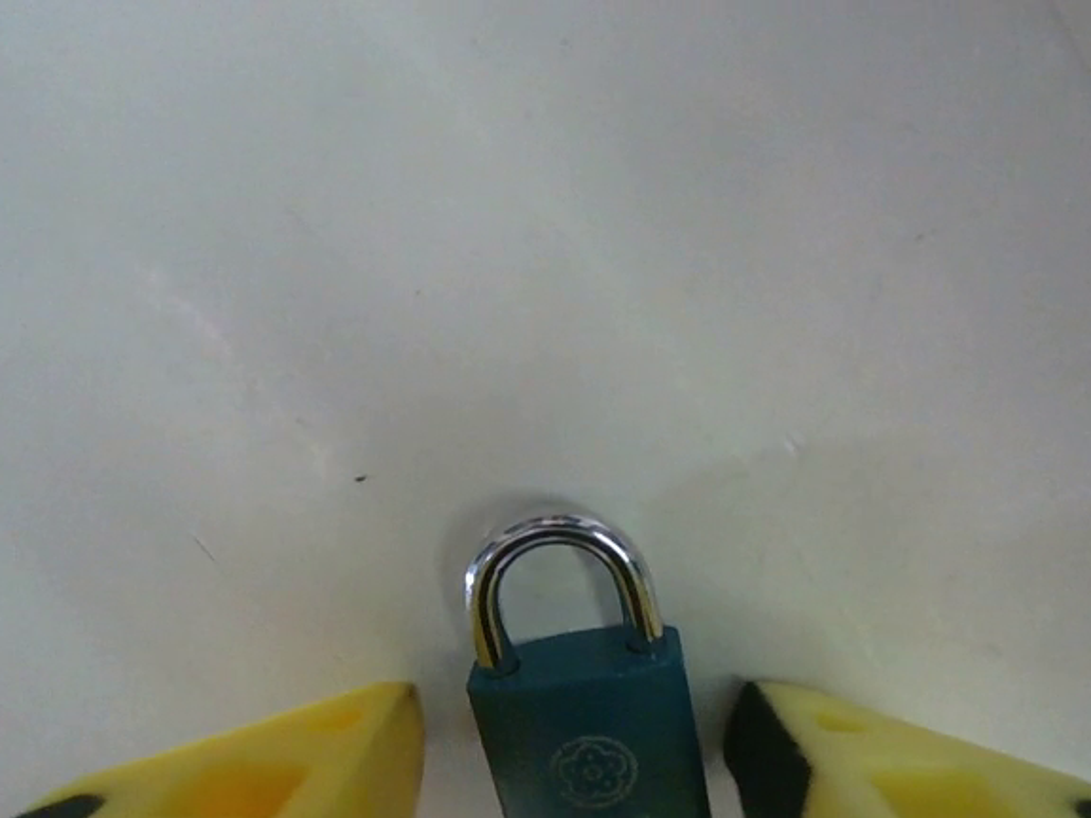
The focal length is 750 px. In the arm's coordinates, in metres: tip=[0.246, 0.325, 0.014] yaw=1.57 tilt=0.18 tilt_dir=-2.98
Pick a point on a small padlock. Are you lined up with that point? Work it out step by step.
Small padlock: at (590, 767)
Spot straight below the gripper: (586, 720)
Error right in the picture ≈ 0.000 m
Error up in the picture ≈ 0.001 m
Picture right, in the arm's axes = (cos(yaw), sin(yaw)) = (cos(1.57), sin(1.57)) = (0.001, 1.000)
Picture up, in the arm's axes = (-sin(yaw), cos(yaw)) = (-1.000, 0.001)
Move = error right × picture right + error up × picture up = 0.000 × (0.001, 1.000) + 0.001 × (-1.000, 0.001) = (-0.001, 0.000) m
New position = tip + move = (0.246, 0.325) + (-0.001, 0.000) = (0.245, 0.325) m
Length of the move = √((-0.001)² + 0.000²) = 0.001 m
Lined up (within 0.02 m)? 0.001 < 0.02, so yes
